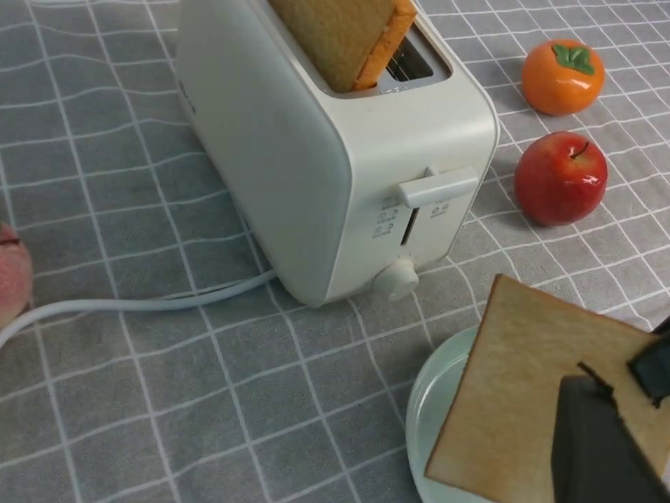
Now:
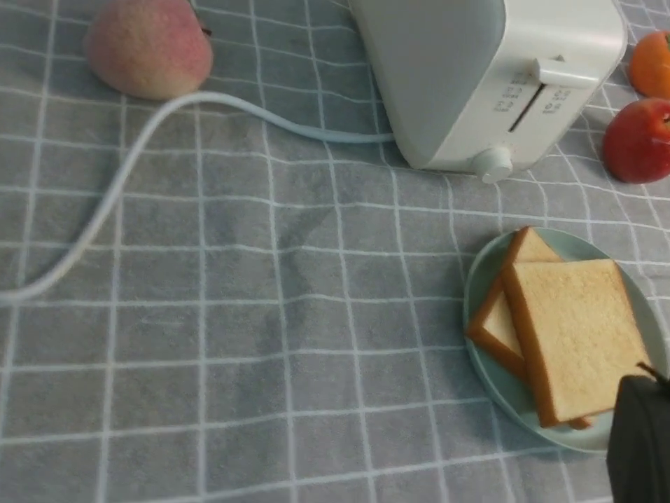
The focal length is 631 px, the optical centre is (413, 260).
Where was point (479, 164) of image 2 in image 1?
[381, 286]
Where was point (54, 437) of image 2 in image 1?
out of view
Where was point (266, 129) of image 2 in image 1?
[125, 320]
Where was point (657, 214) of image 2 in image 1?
[594, 250]
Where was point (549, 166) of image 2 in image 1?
[464, 239]
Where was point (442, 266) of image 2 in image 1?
[372, 413]
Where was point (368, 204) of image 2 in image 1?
[267, 371]
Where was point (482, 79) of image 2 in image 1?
[347, 219]
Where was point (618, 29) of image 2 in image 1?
[485, 112]
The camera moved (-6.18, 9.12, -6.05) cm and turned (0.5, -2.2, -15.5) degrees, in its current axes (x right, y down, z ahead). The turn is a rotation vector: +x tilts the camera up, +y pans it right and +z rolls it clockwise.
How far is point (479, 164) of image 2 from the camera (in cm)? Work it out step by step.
Same point in image 1: (381, 286)
Lens distortion: small
Corrected for the turn = (381, 286) rotated by (-0.5, 2.2, 15.5) degrees = (398, 285)
Disparity in y = 285 − 164 = 121 px
Pixels from centre = 285 − 260 = 25 px
Depth = (focal length × move down − pixels from centre × move ahead) ÷ disparity = (631 × 9.12 − 25 × (-6.05)) ÷ 121 = (5754.72 − (-151.25)) ÷ 121 = 5905.97 ÷ 121 = 48.8 cm
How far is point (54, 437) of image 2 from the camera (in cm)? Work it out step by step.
Same point in image 1: out of view, so can't triangulate
Estimated depth ≈ 31.0 cm
